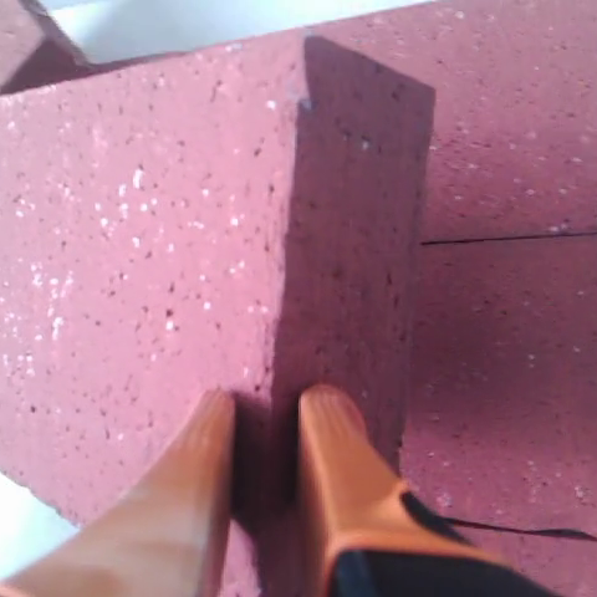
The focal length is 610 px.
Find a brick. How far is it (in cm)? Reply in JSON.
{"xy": [541, 407], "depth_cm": 24.3}
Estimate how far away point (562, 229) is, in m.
0.251
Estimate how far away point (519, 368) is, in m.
0.248
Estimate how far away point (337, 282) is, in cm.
11.8
